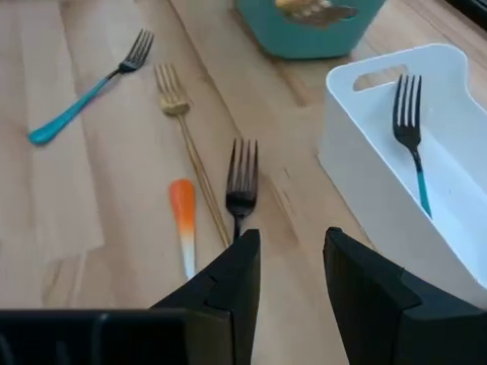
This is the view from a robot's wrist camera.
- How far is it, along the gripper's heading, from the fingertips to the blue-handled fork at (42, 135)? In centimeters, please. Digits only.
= 20.1
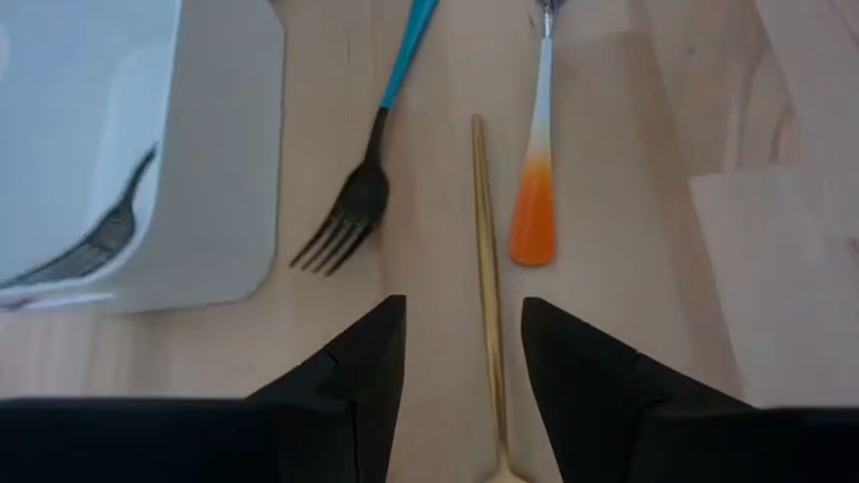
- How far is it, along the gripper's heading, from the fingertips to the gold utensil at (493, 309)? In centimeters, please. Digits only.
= 6.9
